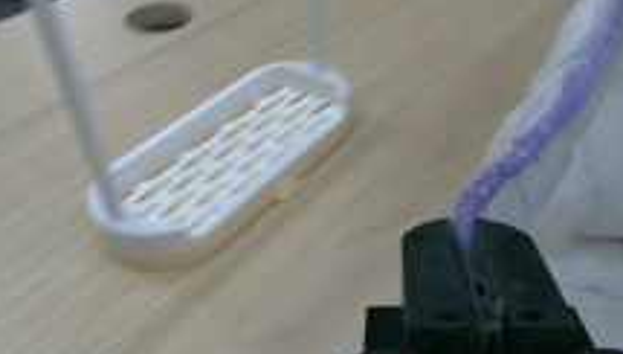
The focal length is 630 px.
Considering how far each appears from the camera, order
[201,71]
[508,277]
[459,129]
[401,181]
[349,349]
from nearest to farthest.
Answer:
[508,277] → [349,349] → [401,181] → [459,129] → [201,71]

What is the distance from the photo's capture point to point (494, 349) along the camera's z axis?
0.077 m

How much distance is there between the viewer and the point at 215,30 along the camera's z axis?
492mm

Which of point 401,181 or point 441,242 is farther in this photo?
point 401,181

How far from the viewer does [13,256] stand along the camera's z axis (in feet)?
1.072

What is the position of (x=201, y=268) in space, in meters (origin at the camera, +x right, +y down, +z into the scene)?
(-0.052, 0.044, 0.313)

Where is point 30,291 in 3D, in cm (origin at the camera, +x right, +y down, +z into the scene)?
(-12.7, 5.3, 30.9)

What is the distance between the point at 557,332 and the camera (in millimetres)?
72

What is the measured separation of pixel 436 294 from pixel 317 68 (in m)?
0.318

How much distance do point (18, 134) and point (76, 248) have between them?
0.108 meters

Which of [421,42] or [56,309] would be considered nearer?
[56,309]

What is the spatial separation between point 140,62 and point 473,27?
245mm

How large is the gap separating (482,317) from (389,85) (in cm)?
35.7

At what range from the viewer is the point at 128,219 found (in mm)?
305

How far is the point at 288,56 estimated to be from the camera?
0.460 metres

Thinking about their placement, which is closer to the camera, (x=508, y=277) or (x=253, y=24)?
(x=508, y=277)

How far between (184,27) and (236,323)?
279 millimetres

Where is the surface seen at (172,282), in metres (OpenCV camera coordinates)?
(-0.064, 0.050, 0.307)

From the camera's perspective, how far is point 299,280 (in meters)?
0.303

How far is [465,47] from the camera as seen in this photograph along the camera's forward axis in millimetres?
463

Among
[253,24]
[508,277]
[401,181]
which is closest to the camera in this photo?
[508,277]

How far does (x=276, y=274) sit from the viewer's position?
30.7cm

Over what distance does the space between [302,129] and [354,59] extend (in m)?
0.103
